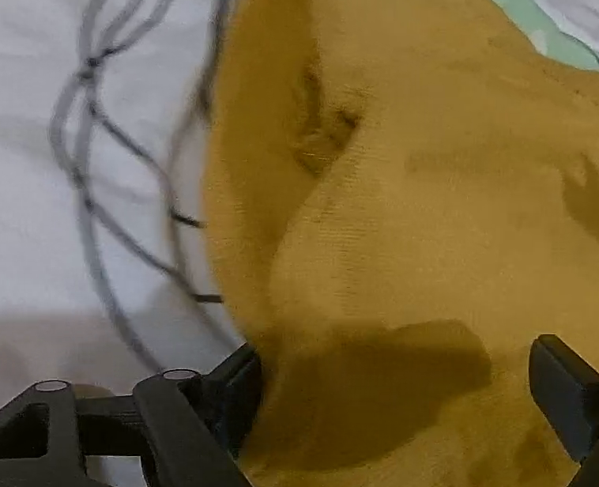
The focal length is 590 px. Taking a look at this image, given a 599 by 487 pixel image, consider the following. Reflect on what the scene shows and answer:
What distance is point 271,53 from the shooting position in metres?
0.18

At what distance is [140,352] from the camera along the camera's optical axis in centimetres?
12.4

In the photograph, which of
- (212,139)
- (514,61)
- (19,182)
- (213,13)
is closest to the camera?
(19,182)

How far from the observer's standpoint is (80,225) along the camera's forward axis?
0.13 metres

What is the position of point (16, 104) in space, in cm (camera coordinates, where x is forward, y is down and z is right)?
(13.3, -3.3, -7.3)

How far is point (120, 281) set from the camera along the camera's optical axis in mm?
129

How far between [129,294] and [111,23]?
0.280 ft

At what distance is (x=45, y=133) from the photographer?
0.14m

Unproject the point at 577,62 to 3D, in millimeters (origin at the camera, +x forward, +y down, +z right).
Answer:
(291, -102, 153)

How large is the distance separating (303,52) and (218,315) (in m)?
0.10

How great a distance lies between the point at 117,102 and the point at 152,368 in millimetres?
72

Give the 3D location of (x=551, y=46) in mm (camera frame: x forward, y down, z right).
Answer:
(286, -108, 135)

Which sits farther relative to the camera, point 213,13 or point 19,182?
point 213,13

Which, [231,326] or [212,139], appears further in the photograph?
[212,139]

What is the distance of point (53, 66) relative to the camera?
0.14m

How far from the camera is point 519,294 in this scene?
0.525 ft

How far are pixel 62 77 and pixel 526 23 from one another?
24.4 cm

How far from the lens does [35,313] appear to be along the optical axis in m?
0.12

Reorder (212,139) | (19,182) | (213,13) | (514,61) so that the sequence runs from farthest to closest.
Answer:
(514,61) → (213,13) → (212,139) → (19,182)

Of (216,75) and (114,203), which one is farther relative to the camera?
(216,75)

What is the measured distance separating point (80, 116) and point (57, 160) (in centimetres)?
1.5

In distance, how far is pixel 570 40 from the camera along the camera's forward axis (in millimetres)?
298

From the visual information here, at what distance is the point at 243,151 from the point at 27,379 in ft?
0.28
